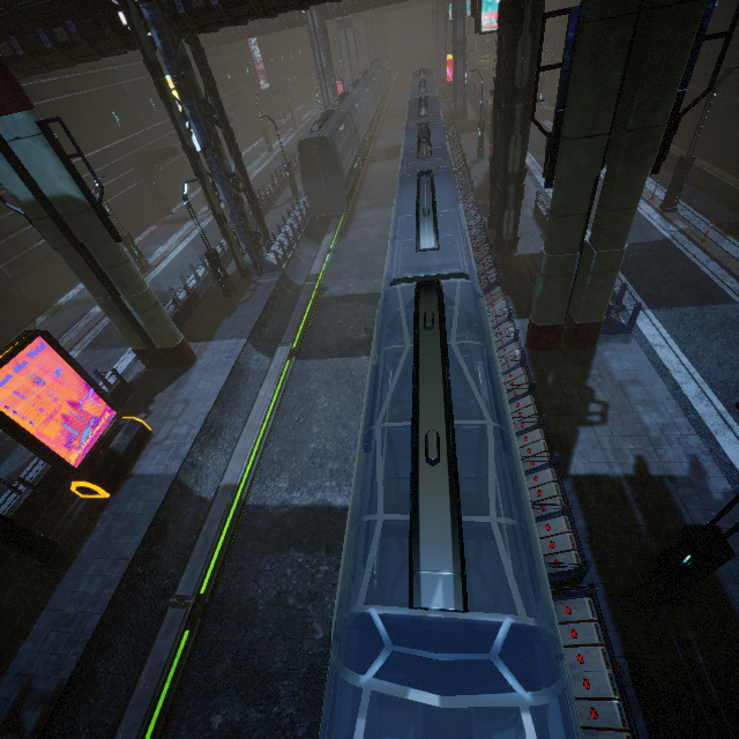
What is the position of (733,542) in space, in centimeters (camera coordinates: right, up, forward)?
(783, -371, 794)

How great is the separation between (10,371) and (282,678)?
63.6ft

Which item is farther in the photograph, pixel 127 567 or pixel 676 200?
pixel 676 200

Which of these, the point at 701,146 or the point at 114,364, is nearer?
the point at 114,364

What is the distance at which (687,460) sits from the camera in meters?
9.38

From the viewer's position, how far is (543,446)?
9.51 m

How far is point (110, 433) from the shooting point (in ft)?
38.7

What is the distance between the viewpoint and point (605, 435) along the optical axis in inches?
403

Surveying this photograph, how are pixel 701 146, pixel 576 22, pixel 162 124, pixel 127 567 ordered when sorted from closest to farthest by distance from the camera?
1. pixel 576 22
2. pixel 127 567
3. pixel 701 146
4. pixel 162 124

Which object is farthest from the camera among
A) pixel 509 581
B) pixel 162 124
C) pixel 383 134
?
pixel 383 134

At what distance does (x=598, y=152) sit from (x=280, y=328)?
46.1 feet

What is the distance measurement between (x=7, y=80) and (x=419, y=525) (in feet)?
46.6

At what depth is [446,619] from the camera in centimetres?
523

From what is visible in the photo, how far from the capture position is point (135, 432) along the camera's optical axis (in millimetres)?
12406

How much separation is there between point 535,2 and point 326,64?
1293 inches

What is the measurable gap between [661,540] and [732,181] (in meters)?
22.1

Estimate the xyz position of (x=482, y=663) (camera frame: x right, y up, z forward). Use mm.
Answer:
(1791, -4676, 5879)

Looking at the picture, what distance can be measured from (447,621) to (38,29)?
23183mm

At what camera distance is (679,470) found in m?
9.22

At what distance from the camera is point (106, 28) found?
1384 cm

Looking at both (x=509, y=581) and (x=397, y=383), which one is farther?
(x=397, y=383)

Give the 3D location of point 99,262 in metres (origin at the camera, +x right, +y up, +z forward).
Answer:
(-9.13, 3.62, 12.51)

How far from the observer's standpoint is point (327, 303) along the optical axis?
1969 cm
